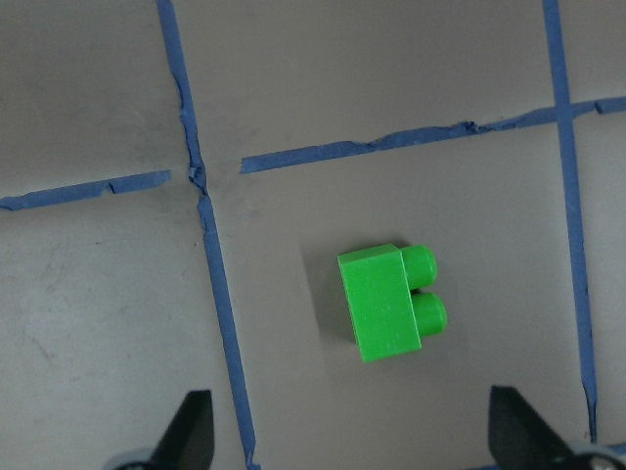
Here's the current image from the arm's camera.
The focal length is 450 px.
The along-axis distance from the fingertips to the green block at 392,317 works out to 11 centimeters.
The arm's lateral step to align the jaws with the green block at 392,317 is 3 centimeters right.
